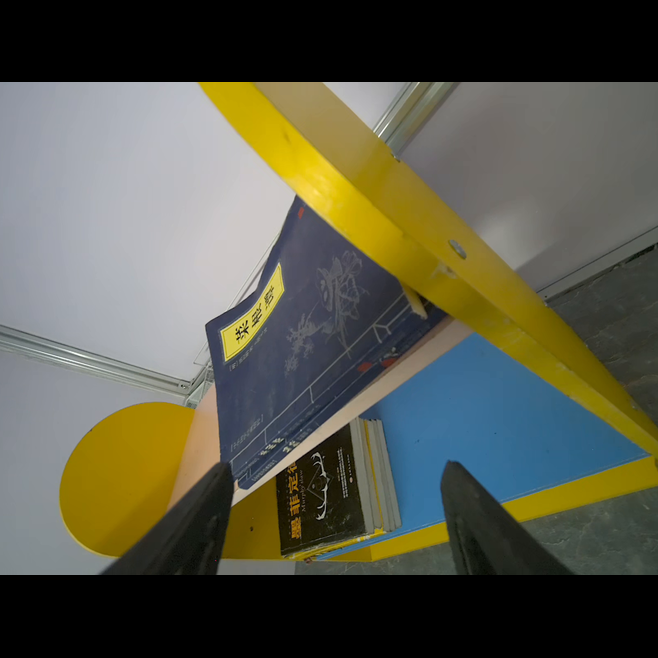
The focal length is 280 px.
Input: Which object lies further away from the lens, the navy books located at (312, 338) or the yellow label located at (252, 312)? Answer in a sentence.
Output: Of the navy books located at (312, 338) and the yellow label located at (252, 312), the one sitting further away is the yellow label.
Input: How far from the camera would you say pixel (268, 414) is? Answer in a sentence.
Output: From where the picture was taken, pixel (268, 414) is about 165 mm away.
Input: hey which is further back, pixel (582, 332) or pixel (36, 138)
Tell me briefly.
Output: For pixel (582, 332) versus pixel (36, 138), the deeper object is pixel (582, 332).
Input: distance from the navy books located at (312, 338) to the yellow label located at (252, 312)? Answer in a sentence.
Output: From the navy books located at (312, 338) to the yellow label located at (252, 312) it is 79 mm.
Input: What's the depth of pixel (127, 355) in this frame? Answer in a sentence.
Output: Relative to the camera, pixel (127, 355) sits at a depth of 714 mm.
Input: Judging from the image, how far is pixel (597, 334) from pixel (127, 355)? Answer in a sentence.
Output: The actual distance between pixel (597, 334) and pixel (127, 355) is close to 956 mm.
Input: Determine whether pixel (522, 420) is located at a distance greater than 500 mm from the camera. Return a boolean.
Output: False
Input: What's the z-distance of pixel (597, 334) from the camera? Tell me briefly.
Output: The depth of pixel (597, 334) is 389 mm.
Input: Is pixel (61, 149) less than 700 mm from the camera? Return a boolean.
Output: True
